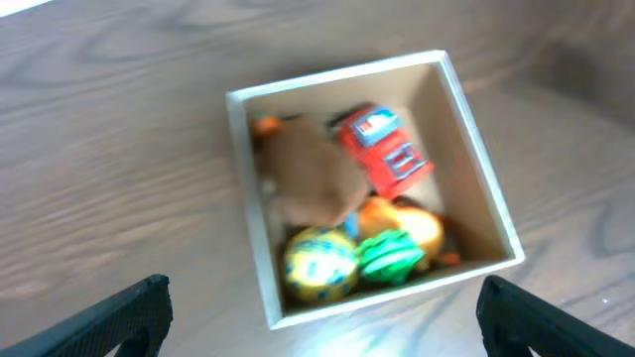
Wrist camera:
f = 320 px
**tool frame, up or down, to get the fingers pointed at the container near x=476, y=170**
down

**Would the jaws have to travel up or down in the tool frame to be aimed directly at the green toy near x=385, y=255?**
down

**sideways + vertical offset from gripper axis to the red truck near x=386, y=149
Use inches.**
2.4 in right, then 1.3 in down

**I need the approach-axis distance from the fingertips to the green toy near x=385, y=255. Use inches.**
about 5.2 in

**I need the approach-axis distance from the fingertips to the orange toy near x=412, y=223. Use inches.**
about 6.7 in

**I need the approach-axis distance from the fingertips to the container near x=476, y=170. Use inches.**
about 6.5 in

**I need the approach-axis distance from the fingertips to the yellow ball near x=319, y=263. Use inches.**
about 5.0 in

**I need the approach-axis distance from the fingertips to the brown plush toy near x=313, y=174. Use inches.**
about 6.5 in

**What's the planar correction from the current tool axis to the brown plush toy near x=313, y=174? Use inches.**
0.2 in left, then 1.5 in down

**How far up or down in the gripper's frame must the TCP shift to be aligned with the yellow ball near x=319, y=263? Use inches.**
3.8 in down

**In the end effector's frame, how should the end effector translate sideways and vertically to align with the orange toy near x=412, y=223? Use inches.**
3.2 in right, then 3.5 in down

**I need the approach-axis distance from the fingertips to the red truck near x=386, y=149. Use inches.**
about 8.0 in

